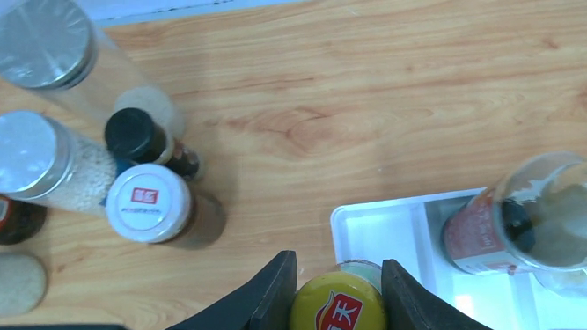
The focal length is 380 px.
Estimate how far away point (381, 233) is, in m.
0.368
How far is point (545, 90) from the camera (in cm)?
38.4
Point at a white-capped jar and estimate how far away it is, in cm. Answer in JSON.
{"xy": [41, 165], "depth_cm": 24.0}
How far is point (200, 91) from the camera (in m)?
0.405
